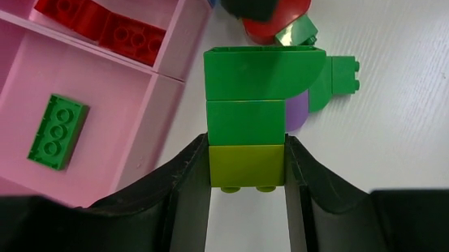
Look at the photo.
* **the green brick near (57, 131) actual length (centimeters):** 6.4
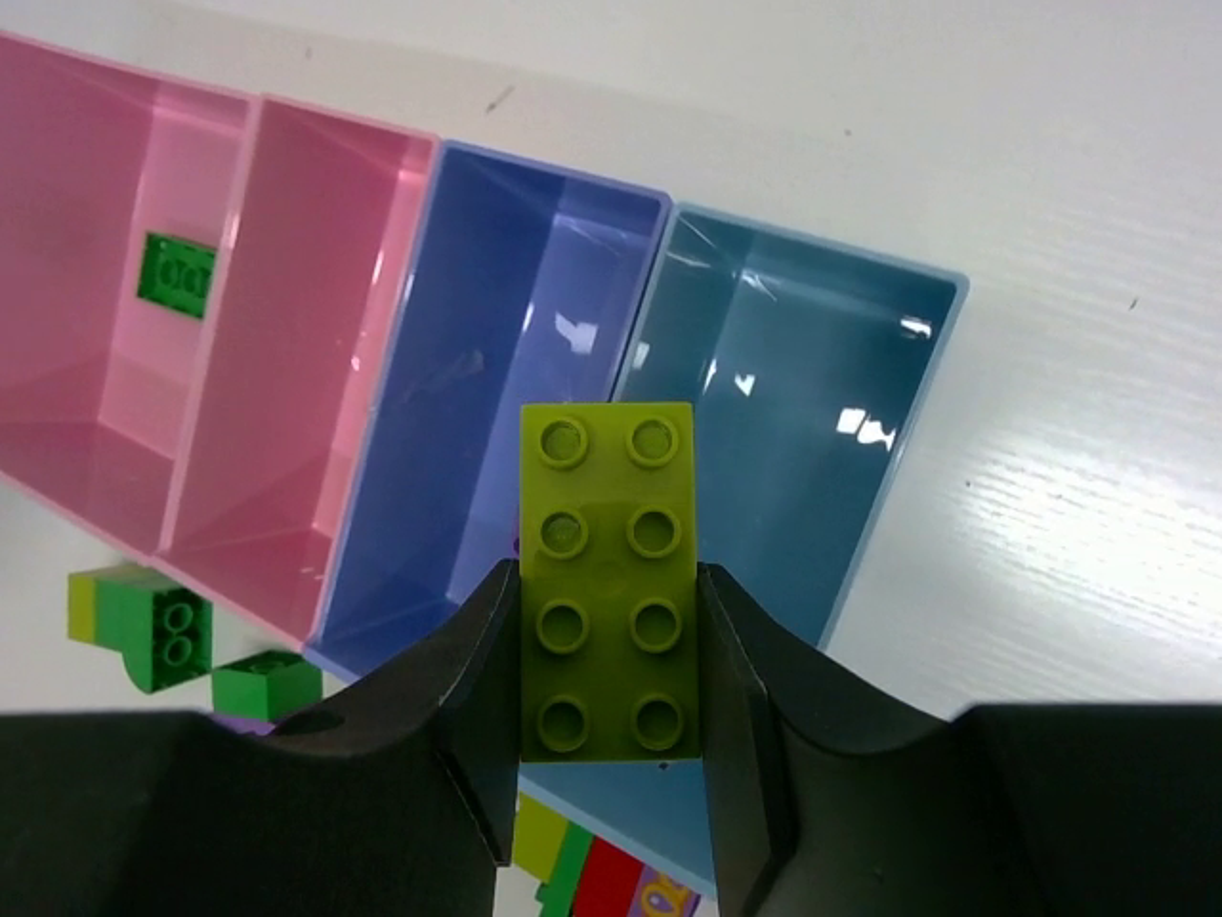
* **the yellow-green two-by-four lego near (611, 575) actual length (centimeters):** 6.2
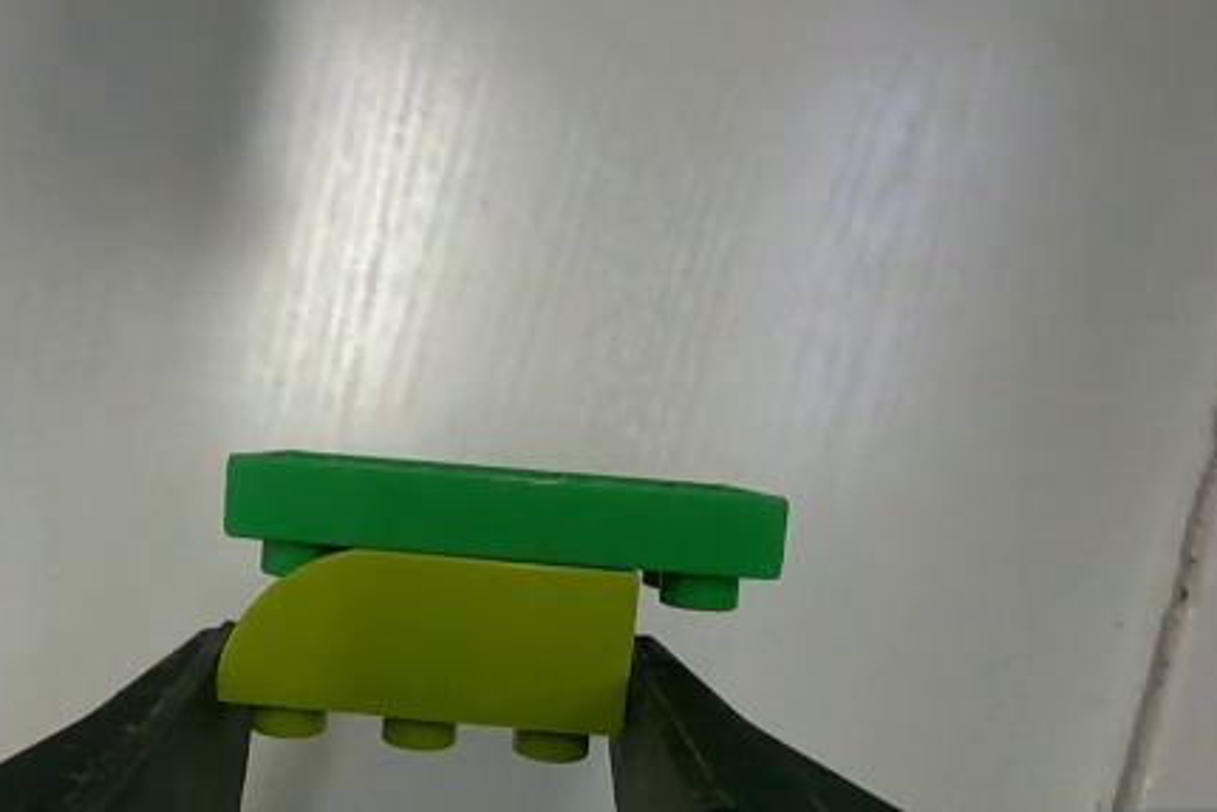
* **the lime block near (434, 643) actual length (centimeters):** 4.5
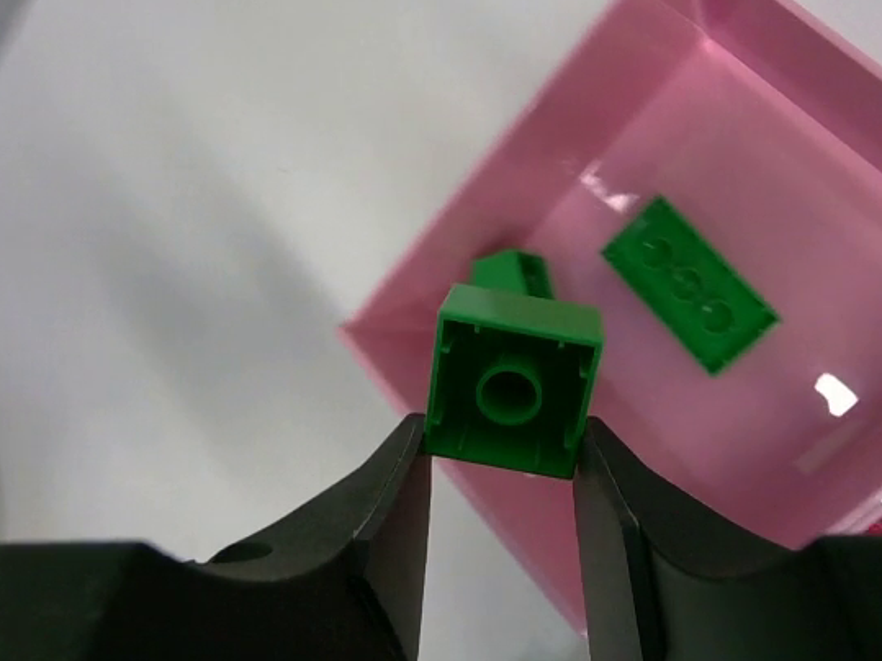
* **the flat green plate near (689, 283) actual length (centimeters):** 6.3
